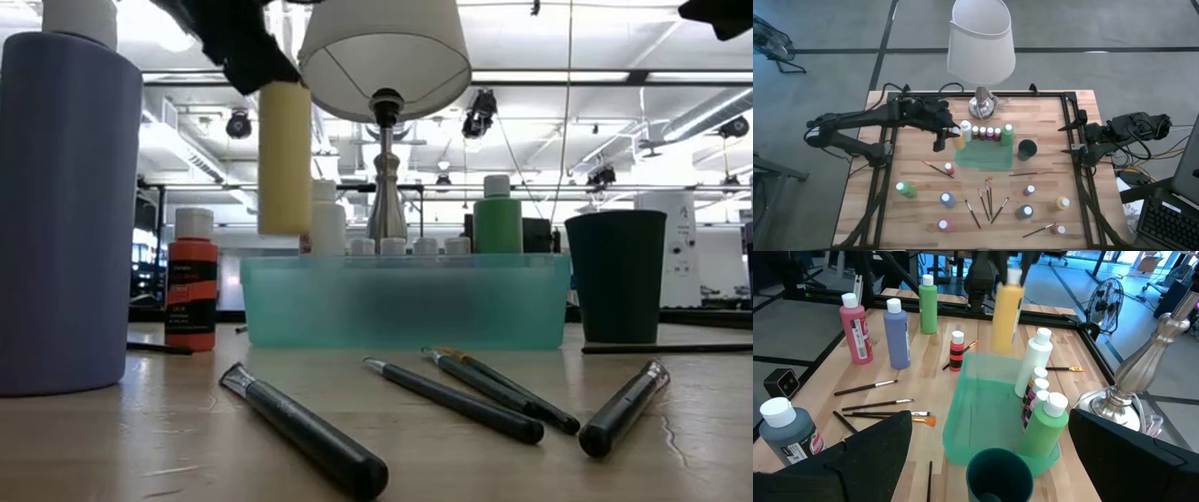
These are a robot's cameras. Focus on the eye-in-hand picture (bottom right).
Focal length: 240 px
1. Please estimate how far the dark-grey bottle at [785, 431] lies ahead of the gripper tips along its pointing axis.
Roughly 132 mm
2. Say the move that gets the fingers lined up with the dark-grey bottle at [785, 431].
Left 224 mm; down 92 mm
